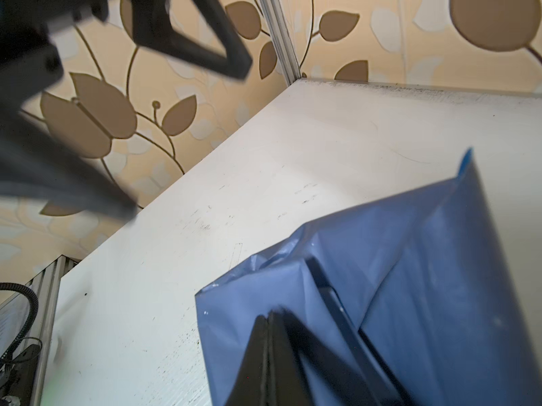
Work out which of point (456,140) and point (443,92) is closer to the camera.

point (456,140)

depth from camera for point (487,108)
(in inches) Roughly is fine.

12

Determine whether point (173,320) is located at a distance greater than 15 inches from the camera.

No

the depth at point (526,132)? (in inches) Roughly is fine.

11

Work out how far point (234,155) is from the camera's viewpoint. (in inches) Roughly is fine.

20

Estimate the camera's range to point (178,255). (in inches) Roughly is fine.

15

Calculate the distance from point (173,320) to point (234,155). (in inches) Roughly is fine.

13

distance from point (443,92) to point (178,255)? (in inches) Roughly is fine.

19

